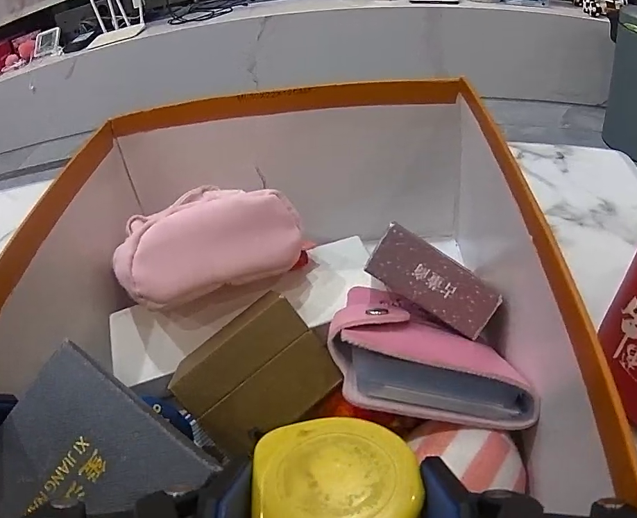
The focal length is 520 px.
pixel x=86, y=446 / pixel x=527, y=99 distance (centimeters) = 162.6
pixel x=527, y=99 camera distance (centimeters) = 148.5
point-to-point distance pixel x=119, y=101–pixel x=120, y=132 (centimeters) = 153.1
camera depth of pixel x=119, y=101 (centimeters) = 163.7
